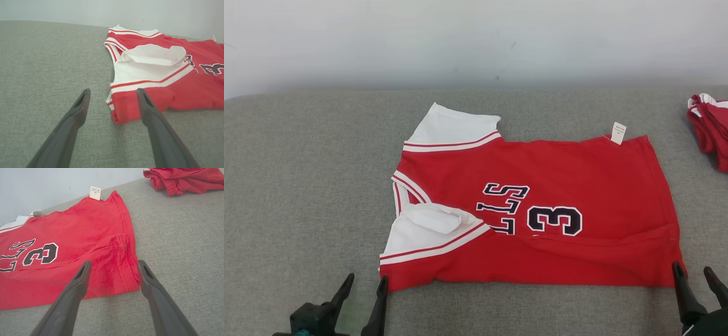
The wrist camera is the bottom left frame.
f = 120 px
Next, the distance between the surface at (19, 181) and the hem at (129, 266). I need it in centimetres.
60.9 centimetres.
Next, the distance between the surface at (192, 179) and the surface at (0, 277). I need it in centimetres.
41.0 centimetres.
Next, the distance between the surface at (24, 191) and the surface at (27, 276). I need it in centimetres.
51.2 centimetres.
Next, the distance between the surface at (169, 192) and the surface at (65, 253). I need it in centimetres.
24.2 centimetres.
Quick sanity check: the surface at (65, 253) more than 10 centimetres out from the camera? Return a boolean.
True
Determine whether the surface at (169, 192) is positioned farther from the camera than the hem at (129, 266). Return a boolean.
True
